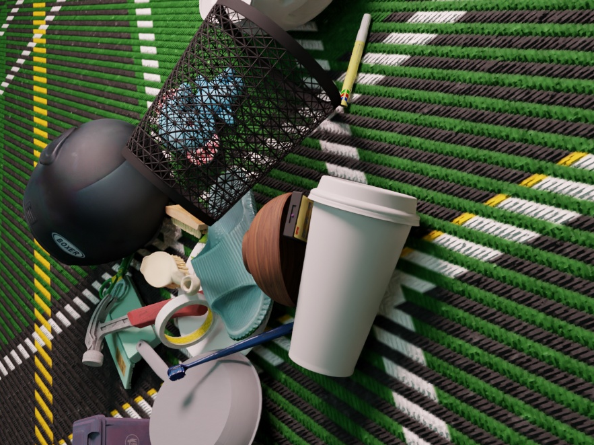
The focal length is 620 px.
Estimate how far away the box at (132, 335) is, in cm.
115.8
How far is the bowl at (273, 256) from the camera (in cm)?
80.4
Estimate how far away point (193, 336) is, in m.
0.906
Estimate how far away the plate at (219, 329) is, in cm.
95.5
